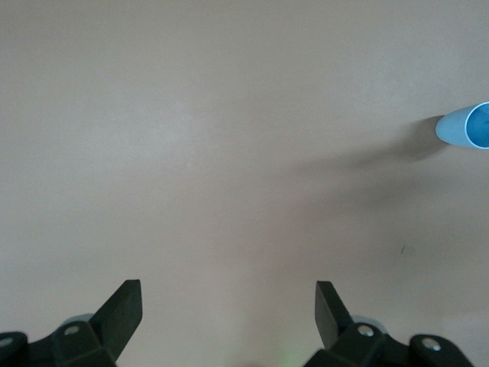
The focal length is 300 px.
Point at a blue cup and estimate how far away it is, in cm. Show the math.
Pixel: (464, 128)
Edges: (462, 108), (462, 145)
Size in pixels = 145 - 108 = 37 px
True size ≈ 6.5 cm
Distance from the camera = focal length · true size / size in pixels = 300 · 6.5 / 37 = 52.7 cm
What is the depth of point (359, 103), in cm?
58.7
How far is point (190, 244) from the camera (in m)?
0.646
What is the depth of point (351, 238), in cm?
63.2
